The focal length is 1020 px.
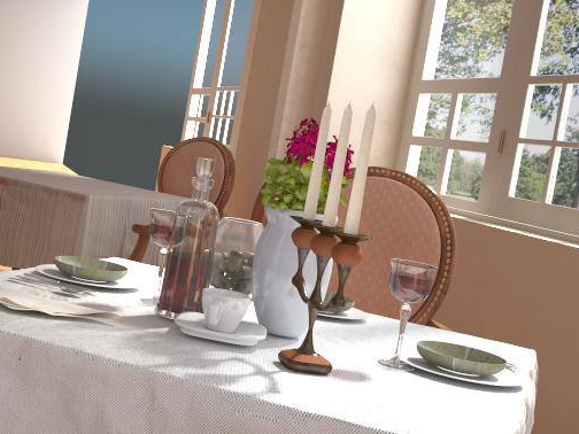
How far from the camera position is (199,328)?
1272 millimetres

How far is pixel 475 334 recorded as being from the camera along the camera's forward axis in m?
3.35

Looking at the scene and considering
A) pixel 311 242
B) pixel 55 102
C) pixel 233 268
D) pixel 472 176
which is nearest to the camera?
pixel 311 242

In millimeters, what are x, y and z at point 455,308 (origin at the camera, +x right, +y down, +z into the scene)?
(545, 302, 3488)

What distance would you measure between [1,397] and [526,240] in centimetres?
226

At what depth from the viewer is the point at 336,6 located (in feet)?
14.4

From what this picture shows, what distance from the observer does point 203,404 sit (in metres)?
1.06

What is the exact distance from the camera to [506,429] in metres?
1.13

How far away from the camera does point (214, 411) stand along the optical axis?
41.7 inches

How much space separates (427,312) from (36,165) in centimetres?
1479

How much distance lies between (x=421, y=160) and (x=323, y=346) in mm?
2908

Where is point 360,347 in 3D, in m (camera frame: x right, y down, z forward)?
(0.10, 0.18, 1.46)

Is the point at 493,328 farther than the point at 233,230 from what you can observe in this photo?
Yes

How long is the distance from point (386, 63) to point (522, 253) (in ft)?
4.88

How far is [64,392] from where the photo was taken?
1.12m

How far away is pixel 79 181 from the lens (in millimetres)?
3904

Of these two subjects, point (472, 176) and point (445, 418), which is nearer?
point (445, 418)

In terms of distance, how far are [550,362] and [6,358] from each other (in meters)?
2.10

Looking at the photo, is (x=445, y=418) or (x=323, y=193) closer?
(x=445, y=418)

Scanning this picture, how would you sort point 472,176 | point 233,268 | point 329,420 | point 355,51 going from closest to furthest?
point 329,420 < point 233,268 < point 472,176 < point 355,51

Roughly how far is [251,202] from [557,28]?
1694mm

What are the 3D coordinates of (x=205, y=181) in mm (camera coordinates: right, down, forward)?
(-115, -48, 1380)

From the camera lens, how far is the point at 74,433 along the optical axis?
1111 mm
